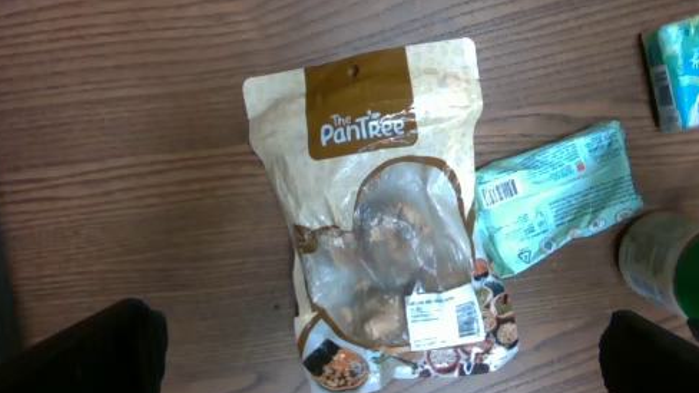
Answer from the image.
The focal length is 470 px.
[request] Would a 0.09 metres slot accommodate the packet at (x=556, y=192) widthwise? (yes/no)
[reply] yes
[request] longest dimension the packet at (x=556, y=192)
Answer in a sentence.
[reply] It comes to about 0.107 metres.
[request] Give me the direct distance from the packet at (x=556, y=192) to the snack pouch at (x=361, y=121). Tell me briefly.
[reply] Straight line: 0.145 metres.
